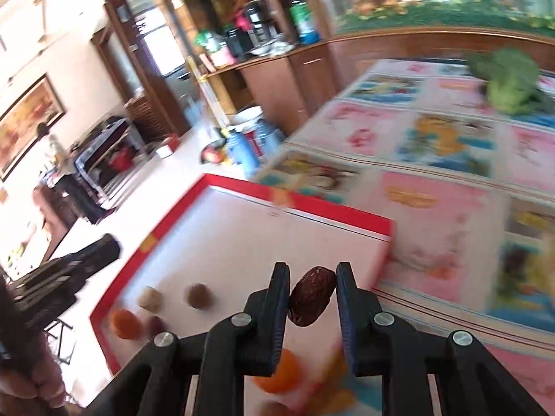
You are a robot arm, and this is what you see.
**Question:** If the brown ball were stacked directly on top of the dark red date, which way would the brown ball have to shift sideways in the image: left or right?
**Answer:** right

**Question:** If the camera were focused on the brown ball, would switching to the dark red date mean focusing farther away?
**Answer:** no

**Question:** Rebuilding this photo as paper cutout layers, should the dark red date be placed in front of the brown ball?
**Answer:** yes

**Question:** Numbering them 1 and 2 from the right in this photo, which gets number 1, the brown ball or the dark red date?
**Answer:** the dark red date

